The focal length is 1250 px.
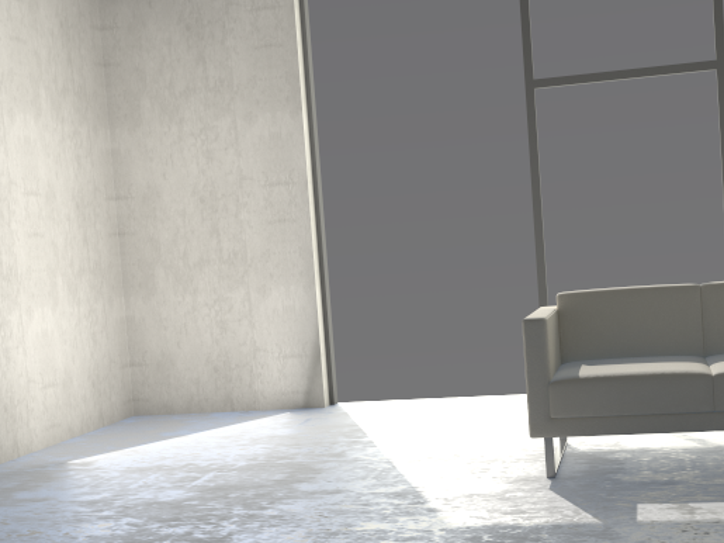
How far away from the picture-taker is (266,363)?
23.9 ft

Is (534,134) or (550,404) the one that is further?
(534,134)

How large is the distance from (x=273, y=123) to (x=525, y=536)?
158 inches

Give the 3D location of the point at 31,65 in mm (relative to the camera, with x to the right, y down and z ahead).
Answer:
(-1727, -1073, 6543)

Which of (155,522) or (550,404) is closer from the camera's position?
(155,522)

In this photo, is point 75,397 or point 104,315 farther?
point 104,315

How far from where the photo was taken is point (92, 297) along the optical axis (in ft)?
23.1

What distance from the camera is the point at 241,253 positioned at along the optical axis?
729 cm

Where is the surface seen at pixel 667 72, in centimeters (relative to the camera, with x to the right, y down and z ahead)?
(166, -108, 689)

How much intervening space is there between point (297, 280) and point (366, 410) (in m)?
0.86

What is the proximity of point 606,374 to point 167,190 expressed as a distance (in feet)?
11.8

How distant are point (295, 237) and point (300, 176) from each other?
35cm

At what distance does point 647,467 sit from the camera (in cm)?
465

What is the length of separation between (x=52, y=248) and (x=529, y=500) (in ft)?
11.1

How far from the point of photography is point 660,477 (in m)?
4.44

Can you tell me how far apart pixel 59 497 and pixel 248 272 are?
2604 millimetres

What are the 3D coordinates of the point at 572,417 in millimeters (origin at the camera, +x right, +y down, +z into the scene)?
(766, 530, 4530)

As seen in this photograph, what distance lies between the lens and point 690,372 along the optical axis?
445 cm

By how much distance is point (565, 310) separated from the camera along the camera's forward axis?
512 centimetres

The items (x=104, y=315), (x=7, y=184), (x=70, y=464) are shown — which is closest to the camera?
(x=70, y=464)

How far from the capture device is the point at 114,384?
7.24 metres

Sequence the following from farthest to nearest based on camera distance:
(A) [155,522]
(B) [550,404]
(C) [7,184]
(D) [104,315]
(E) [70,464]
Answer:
(D) [104,315] > (C) [7,184] > (E) [70,464] > (B) [550,404] > (A) [155,522]

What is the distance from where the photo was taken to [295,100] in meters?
7.19
